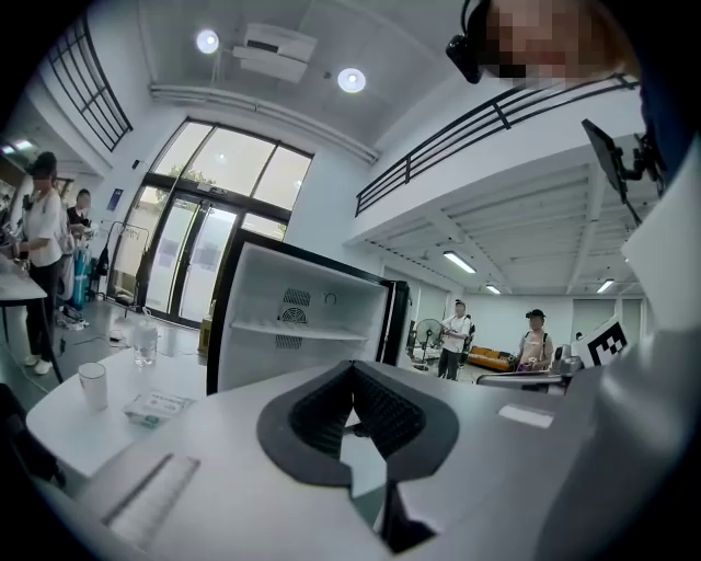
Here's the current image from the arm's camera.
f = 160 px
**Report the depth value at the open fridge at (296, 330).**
1.3 ft.

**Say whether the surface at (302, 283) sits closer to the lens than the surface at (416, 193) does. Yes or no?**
Yes.

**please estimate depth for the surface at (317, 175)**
10.7 ft.

